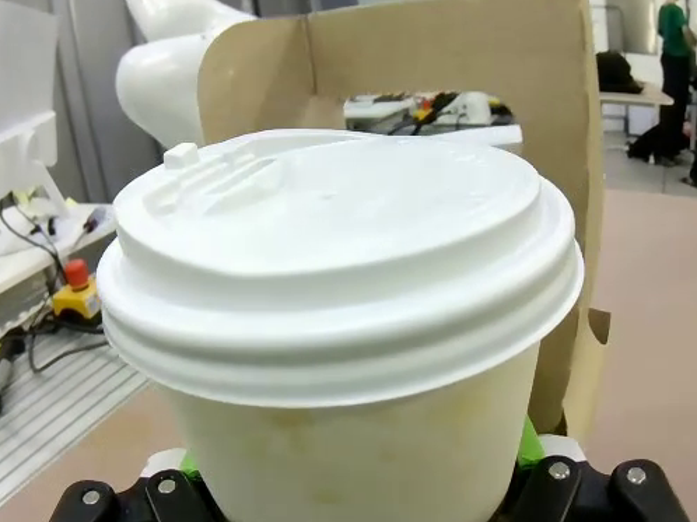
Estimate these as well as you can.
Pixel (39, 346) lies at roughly 704 mm from the camera.
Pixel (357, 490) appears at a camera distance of 77 mm.
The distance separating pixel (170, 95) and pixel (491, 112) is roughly 1798 mm.
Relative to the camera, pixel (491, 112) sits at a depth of 2083 mm.
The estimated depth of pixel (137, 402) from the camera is 338 mm.
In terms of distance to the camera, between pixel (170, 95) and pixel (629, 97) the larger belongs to pixel (629, 97).
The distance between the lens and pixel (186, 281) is 68 mm.
